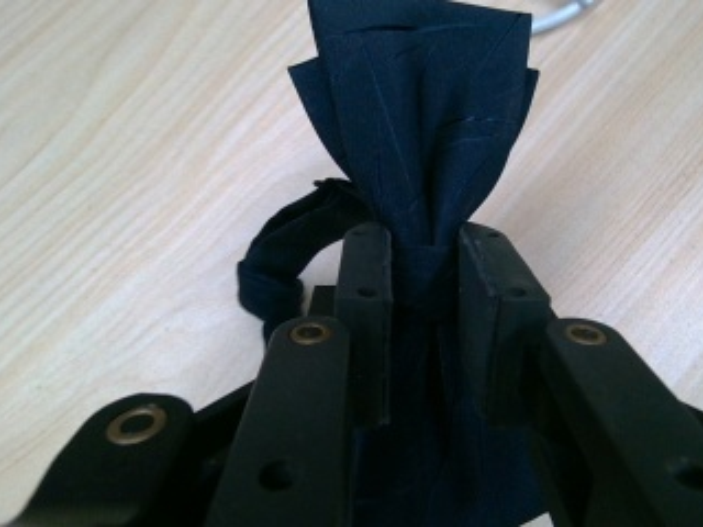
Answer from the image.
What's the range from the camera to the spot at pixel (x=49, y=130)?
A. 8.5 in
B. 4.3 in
A
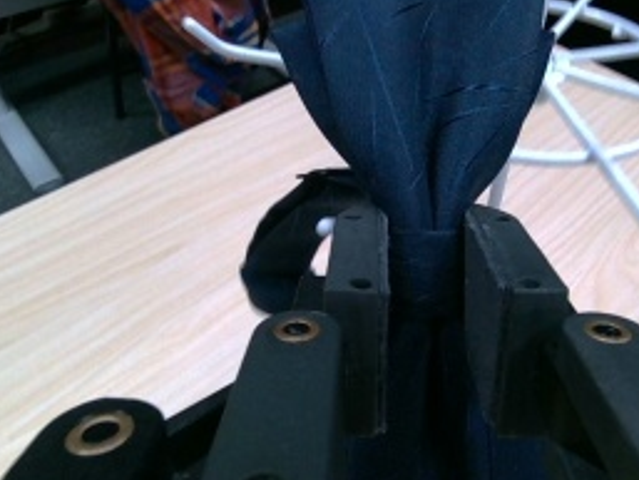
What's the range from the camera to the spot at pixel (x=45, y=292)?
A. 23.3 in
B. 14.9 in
B
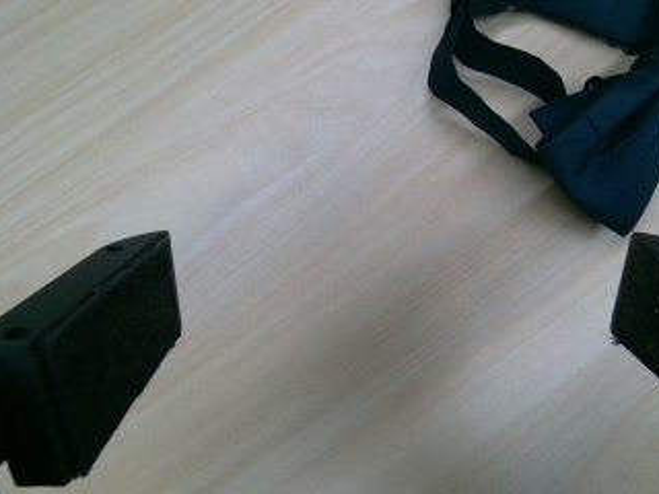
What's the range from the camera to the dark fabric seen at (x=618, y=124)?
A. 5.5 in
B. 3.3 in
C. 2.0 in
A
